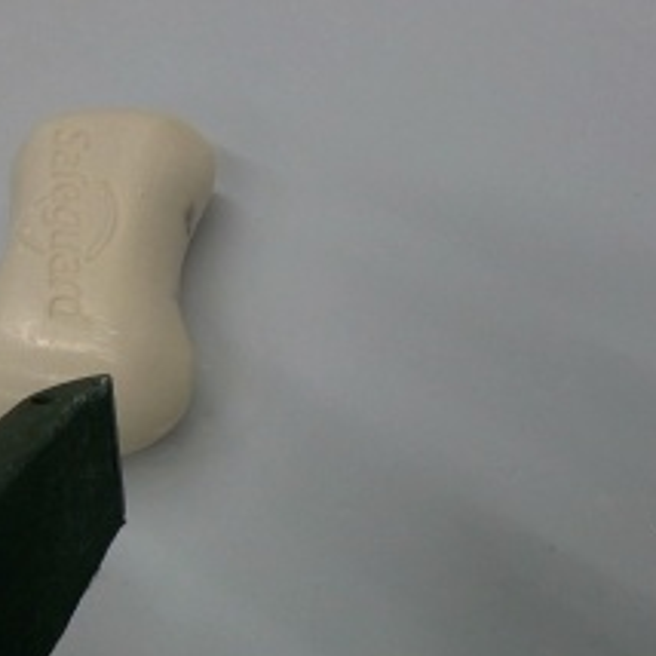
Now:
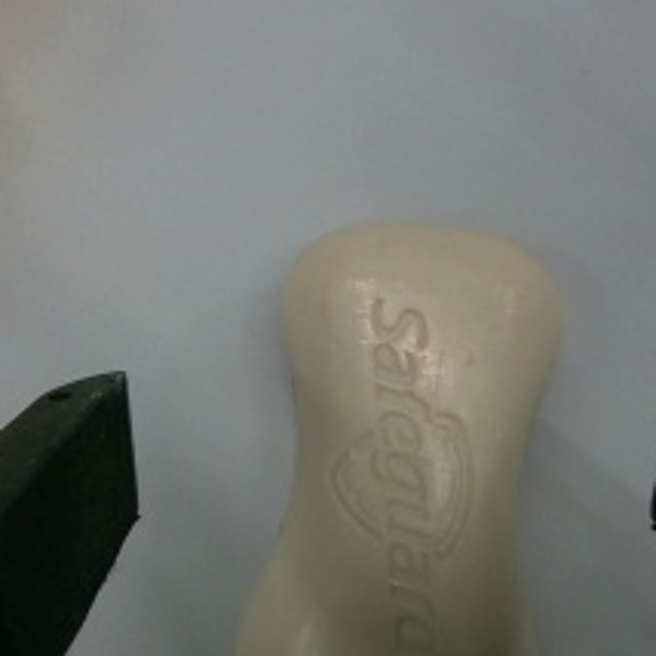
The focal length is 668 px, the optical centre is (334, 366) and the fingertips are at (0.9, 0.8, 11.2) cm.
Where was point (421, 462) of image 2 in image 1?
[78, 209]
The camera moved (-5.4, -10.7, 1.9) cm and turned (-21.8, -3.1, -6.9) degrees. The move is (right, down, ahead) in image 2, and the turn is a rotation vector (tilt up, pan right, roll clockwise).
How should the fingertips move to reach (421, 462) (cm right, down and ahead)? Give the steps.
Same point in image 1: (78, 209)
Lens distortion: small
Corrected for the turn = (78, 209) rotated by (21.8, 3.1, 6.9) degrees = (115, -131)
Shift in y = -131 - 462 = -593 px
Pixels from centre = -131 - 366 = -497 px
Depth = (focal length * move down - pixels from centre * move ahead) / shift = (668 * (-10.7) - (-497) * 1.9) / (-593) = (-7147.6 - (-944.3)) / (-593) = -6203.3 / (-593) = 10.5 cm
Right of the camera = (x - centre x) * depth / focal length = (421 - 334) * 10.5 / 668 = 1.4 cm
Down from the camera = (y - centre y) * depth / focal length = (462 - 366) * 10.5 / 668 = 1.5 cm
Offset = (right, down, depth) - fingertips = (1.4, 1.5, 10.5) - (0.9, 0.8, 11.2) = (0.5, 0.7, -0.7) cm
Would the fingertips close on that exact spot? yes
